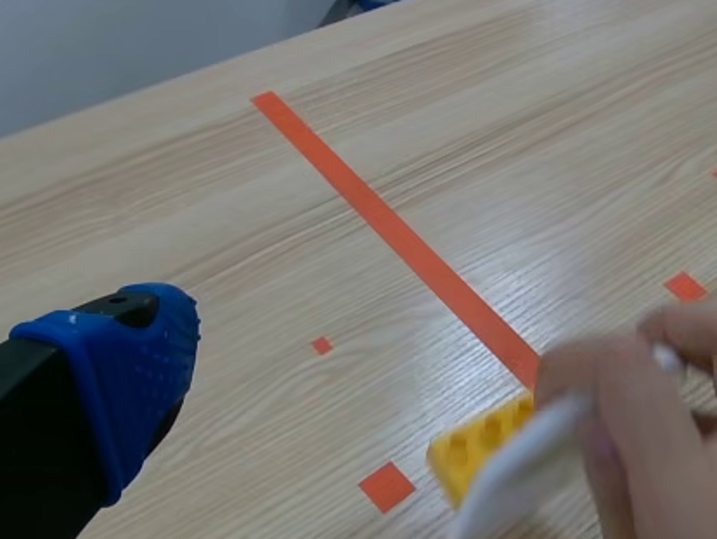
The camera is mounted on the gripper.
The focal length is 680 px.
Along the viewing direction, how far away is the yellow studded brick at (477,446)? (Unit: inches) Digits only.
10.5
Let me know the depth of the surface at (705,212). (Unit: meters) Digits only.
0.438
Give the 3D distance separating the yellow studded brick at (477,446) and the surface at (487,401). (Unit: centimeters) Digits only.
8.9
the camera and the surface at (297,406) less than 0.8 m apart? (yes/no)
yes
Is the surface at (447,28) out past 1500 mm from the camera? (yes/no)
no
